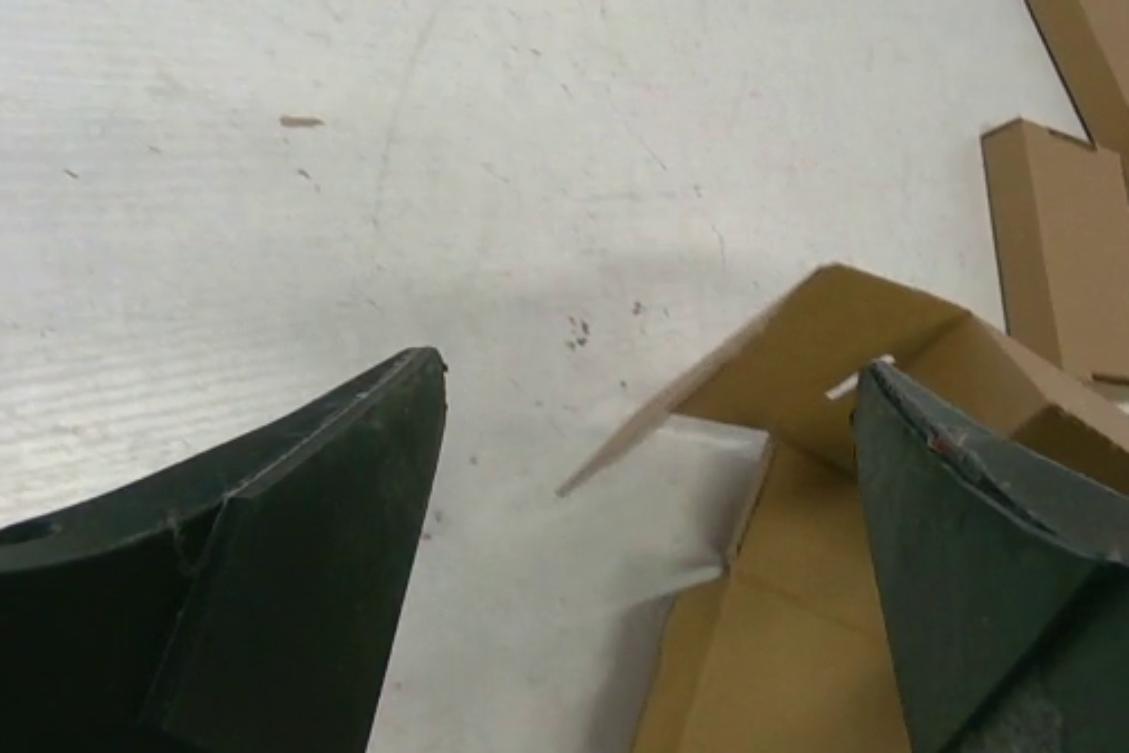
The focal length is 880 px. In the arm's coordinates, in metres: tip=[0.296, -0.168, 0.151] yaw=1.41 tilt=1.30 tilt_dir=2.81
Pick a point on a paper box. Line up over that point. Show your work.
Paper box: at (776, 707)
Going straight down, the gripper lands at: (413, 475)
Error right in the image: about 0.129 m
Error up in the image: about -0.067 m
Image right, in the arm's axes = (cos(yaw), sin(yaw)) = (cos(1.41), sin(1.41)) = (0.160, 0.987)
Image up, in the arm's axes = (-sin(yaw), cos(yaw)) = (-0.987, 0.160)
Move = error right * image right + error up * image up = 0.129 * (0.160, 0.987) + (-0.067) * (-0.987, 0.160) = (0.087, 0.117) m
Target = tip + move = (0.296, -0.168) + (0.087, 0.117) = (0.383, -0.051) m
Distance to move = sqrt(0.087^2 + 0.117^2) = 0.146 m
Lined up before moving (within 0.02 m)? 0.146 >= 0.02, so no
